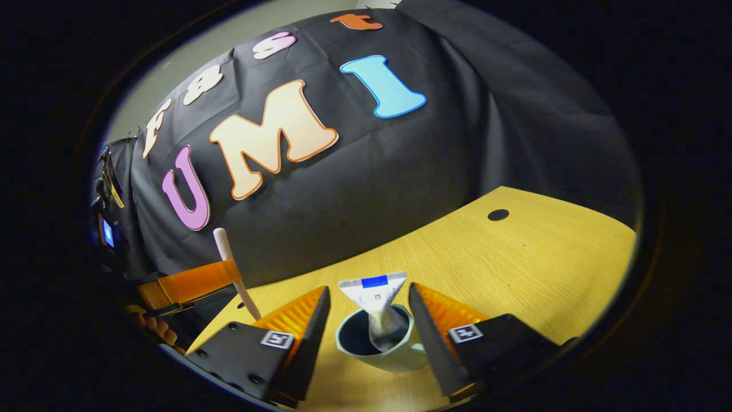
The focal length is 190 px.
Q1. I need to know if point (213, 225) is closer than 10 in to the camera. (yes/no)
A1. No.

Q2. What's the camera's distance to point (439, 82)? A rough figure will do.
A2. Around 17 in.

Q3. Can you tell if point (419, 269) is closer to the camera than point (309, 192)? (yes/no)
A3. Yes.

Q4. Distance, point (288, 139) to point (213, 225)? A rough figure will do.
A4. Around 17 in.

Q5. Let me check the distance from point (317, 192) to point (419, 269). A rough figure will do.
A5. Around 13 in.

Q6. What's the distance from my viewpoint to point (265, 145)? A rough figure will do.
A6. Around 17 in.

